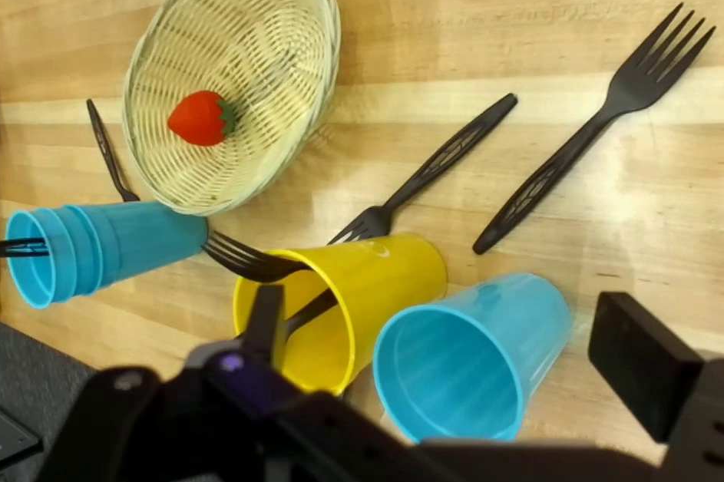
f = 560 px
Prompt: If the black fork at pixel (649, 72)'s image x-coordinate (increasing rightward) were mistakenly reported using the yellow cup at pixel (383, 273)'s, would the value be too large or too small?
[A] too large
[B] too small
Response: B

Prompt: Should a planner that only sees the left half of the picture be able to grasp the strawberry at pixel (202, 118)?
[A] no
[B] yes
Response: B

Prompt: Splitting the photo down the middle, which half would be safe to throw away if the strawberry at pixel (202, 118) is needed, right or left?
[A] left
[B] right
Response: B

Prompt: Spin the picture a full turn in its own plane. Which side of the black fork at pixel (649, 72) is the yellow cup at pixel (383, 273) on then, right or left?
[A] left
[B] right
Response: A

